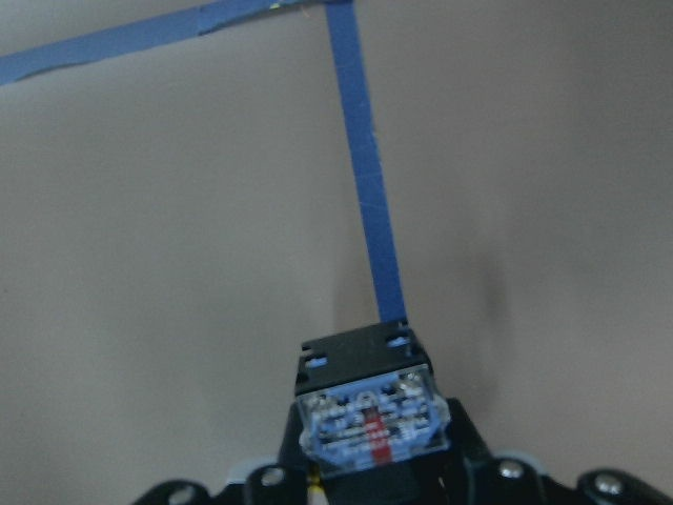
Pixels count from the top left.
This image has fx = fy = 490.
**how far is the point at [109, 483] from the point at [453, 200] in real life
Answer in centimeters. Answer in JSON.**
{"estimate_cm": 17.8}

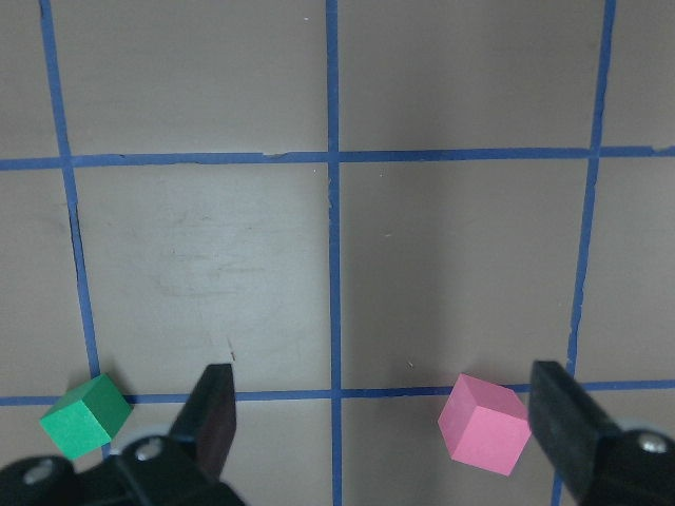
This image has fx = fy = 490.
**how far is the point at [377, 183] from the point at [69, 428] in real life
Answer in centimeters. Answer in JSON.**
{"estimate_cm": 35.6}

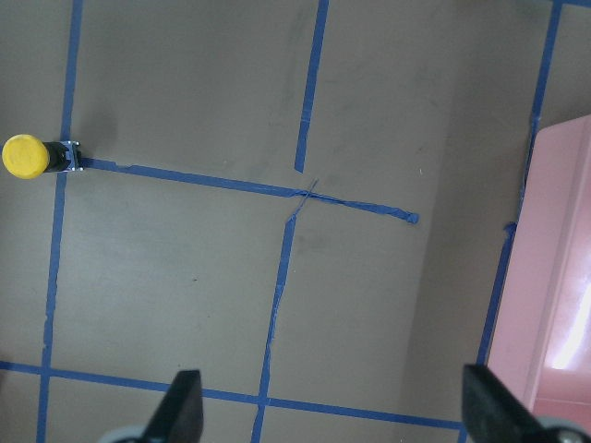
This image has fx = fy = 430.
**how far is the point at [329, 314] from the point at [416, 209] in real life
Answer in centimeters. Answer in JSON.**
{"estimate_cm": 14.8}

